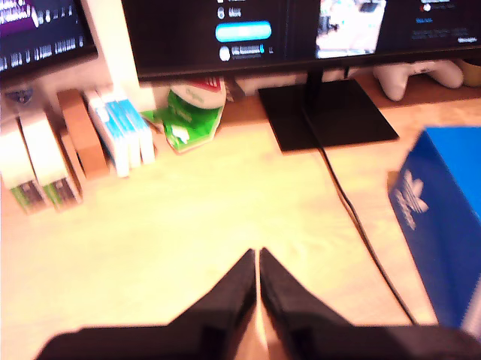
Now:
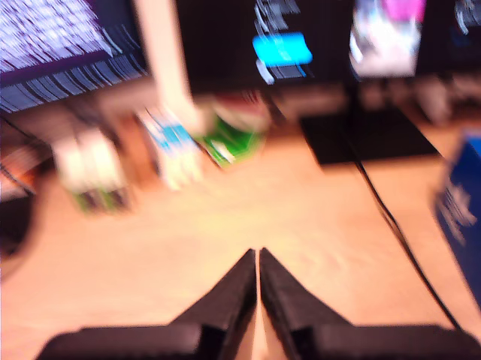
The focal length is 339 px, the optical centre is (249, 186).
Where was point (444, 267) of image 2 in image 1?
[395, 250]
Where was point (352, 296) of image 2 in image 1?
[309, 283]
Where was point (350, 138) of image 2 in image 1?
[309, 115]
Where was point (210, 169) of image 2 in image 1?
[164, 150]
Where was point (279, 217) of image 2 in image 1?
[238, 203]
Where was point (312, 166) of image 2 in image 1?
[271, 144]
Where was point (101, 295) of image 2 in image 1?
[50, 295]
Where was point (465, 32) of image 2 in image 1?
[427, 8]
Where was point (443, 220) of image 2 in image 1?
[395, 202]
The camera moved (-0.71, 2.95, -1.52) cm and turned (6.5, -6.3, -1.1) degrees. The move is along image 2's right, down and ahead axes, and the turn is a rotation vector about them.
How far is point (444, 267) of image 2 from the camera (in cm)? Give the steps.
In image 1: (395, 250)
Lens distortion: small
Without the rotation = (395, 250) rotated by (-6.5, 6.3, 1.1) degrees = (445, 299)
Shift in y = 299 − 267 = 32 px
Pixels from centre = 299 − 186 = 113 px
Depth = (focal length × move down − pixels from centre × move ahead) / shift = (339 × 2.95 − 113 × (-1.52)) / 32 = (1000.05 − (-171.76)) / 32 = 1171.81 / 32 = 36.6 cm
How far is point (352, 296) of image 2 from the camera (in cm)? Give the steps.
In image 1: (309, 283)
Lens distortion: small
Without the rotation = (309, 283) rotated by (-6.5, 6.3, 1.1) degrees = (349, 331)
Shift in y = 331 − 296 = 35 px
Pixels from centre = 331 − 186 = 145 px
Depth = (focal length × move down − pixels from centre × move ahead) / shift = (339 × 2.95 − 145 × (-1.52)) / 35 = (1000.05 − (-220.4)) / 35 = 1220.45 / 35 = 34.9 cm
